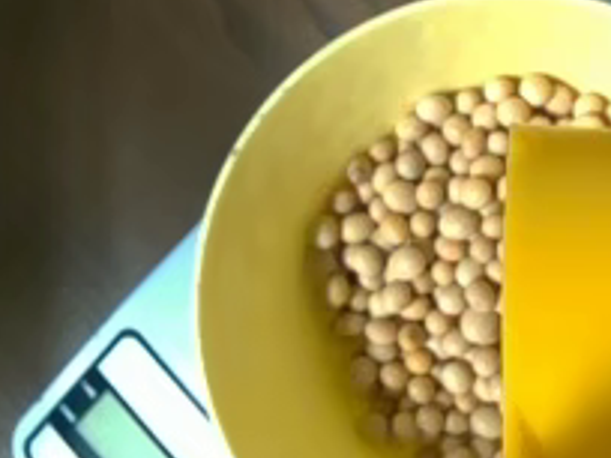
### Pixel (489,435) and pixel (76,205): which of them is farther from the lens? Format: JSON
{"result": "pixel (76,205)"}

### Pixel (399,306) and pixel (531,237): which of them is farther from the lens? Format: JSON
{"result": "pixel (399,306)"}

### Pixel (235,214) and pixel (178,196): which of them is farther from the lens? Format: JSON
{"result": "pixel (178,196)"}

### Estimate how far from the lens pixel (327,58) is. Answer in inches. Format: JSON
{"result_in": 7.1}

